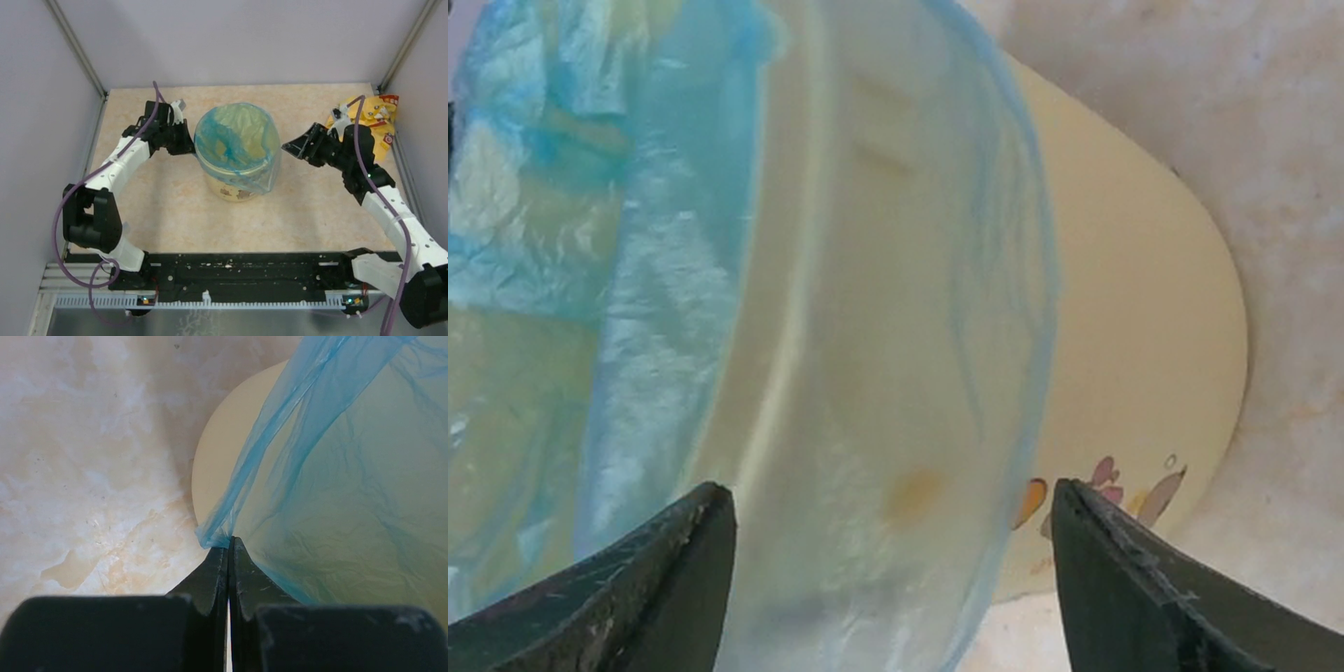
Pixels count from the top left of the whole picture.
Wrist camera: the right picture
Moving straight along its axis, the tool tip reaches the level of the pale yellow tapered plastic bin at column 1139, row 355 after 9.7 centimeters.
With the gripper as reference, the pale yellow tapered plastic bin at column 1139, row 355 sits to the right.
